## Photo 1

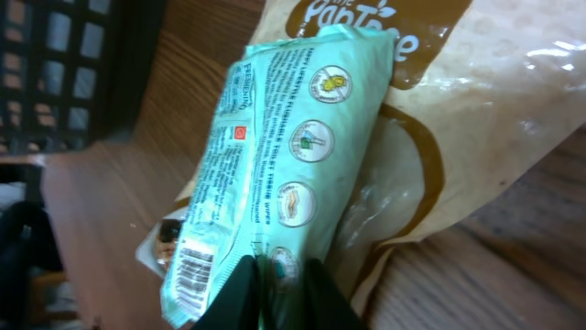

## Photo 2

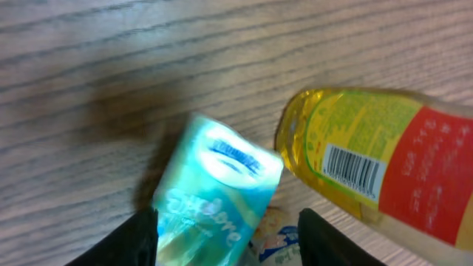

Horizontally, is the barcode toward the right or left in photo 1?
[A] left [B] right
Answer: A
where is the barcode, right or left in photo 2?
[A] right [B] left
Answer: A
